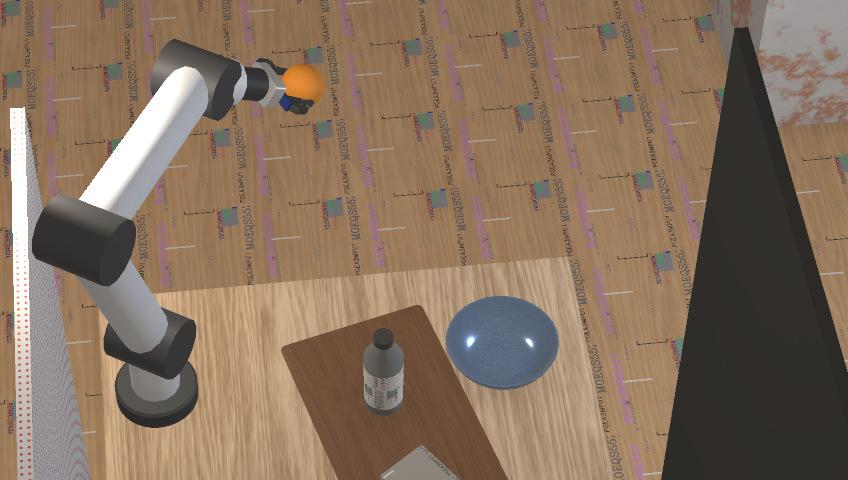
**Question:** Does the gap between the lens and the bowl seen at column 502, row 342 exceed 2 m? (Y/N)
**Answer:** Y

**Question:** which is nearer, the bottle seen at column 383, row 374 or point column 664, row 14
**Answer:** bottle seen at column 383, row 374

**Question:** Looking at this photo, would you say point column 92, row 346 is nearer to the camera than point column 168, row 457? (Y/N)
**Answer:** N

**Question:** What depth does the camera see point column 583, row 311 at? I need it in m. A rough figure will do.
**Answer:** 4.6

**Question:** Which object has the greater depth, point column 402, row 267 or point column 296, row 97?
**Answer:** point column 402, row 267

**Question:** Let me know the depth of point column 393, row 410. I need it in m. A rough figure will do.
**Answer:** 3.6

